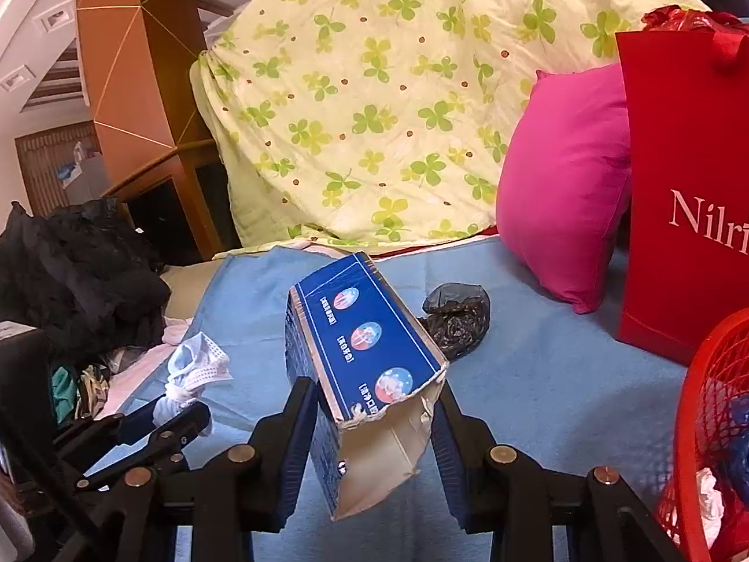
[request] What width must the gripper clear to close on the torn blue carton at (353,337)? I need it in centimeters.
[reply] 3.7 centimeters, roughly.
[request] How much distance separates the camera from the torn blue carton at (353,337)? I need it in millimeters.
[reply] 113 millimeters or so.
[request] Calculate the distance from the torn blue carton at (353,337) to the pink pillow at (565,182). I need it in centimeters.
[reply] Close to 43.7 centimeters.
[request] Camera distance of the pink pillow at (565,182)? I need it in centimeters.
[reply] 41.2 centimeters or so.
